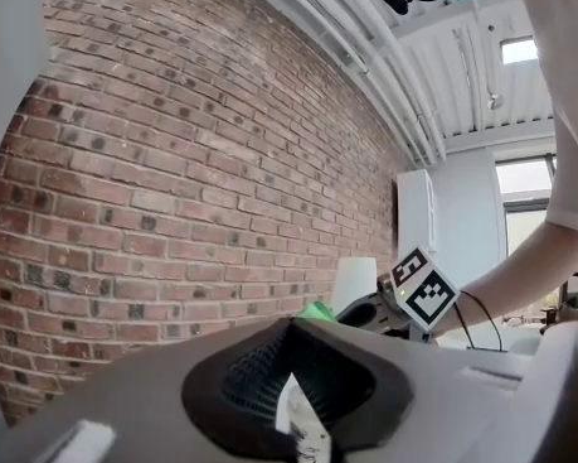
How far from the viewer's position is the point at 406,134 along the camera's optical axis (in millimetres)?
1867

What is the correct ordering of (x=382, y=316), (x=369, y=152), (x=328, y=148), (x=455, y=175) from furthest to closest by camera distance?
(x=455, y=175)
(x=369, y=152)
(x=328, y=148)
(x=382, y=316)

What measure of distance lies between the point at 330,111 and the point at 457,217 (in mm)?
2346

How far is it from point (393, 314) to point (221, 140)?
2.162ft

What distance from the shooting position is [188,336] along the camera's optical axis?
49.0cm

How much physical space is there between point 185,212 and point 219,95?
43.9cm

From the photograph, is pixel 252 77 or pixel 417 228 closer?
pixel 252 77

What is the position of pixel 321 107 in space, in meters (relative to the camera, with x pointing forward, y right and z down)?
(0.978, 0.187, -0.719)

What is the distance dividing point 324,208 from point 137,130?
31.90 inches

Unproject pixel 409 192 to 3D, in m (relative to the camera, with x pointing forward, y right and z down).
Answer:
(1.503, 1.079, -0.347)

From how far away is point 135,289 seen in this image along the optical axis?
0.41 m

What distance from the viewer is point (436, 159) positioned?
2.25 meters

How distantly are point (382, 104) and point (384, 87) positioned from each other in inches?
6.68

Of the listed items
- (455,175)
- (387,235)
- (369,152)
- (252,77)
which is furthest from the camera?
(455,175)

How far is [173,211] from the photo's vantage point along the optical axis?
1.588 feet

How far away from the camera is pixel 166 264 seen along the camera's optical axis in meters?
0.47

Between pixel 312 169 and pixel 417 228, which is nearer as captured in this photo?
pixel 312 169

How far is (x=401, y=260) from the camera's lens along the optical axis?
0.837 feet

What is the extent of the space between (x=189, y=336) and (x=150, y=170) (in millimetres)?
484

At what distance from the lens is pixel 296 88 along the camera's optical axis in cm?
84.1

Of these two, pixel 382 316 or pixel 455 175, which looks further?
pixel 455 175

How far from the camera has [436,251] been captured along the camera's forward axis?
1.62 metres

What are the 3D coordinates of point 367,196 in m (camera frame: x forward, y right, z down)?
(1.279, 0.555, -0.251)
